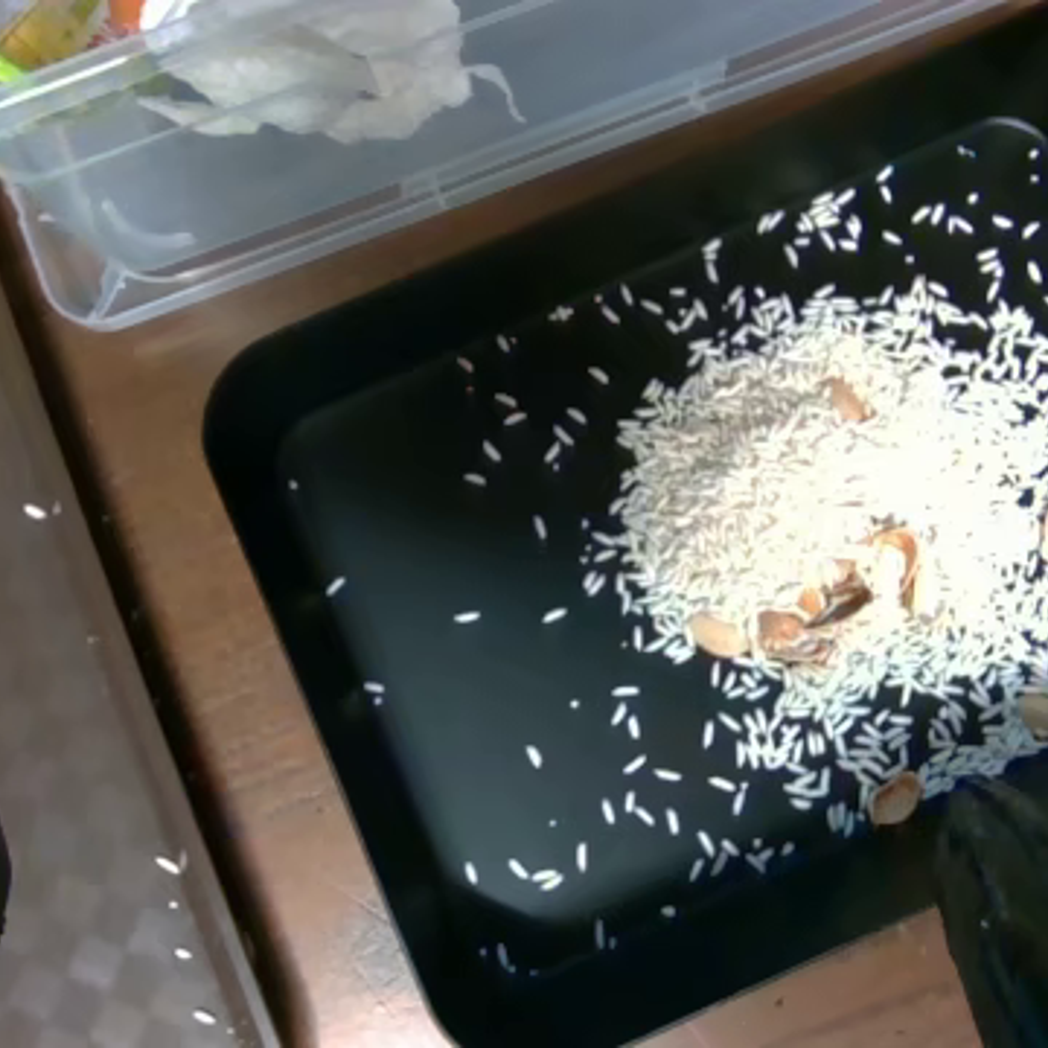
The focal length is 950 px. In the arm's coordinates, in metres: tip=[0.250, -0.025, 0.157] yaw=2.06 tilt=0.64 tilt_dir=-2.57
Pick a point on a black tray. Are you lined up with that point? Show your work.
Black tray: at (347, 411)
Spot straight below the gripper: (488, 776)
Offset right in the image ≈ -0.041 m
Offset up in the image ≈ 0.102 m
Image right, in the arm's axes = (cos(yaw), sin(yaw)) = (cos(2.06), sin(2.06)) = (-0.470, 0.883)
Image up, in the arm's axes = (-sin(yaw), cos(yaw)) = (-0.883, -0.470)
Move = offset right × image right + offset up × image up = -0.041 × (-0.470, 0.883) + 0.102 × (-0.883, -0.470) = (-0.071, -0.084) m
Goal = tip + move = (0.250, -0.025) + (-0.071, -0.084) = (0.179, -0.109) m
Length of the move = √((-0.071)² + (-0.084)²) = 0.110 m
Lined up (within 0.02 m)? 0.110 ≥ 0.02, so no
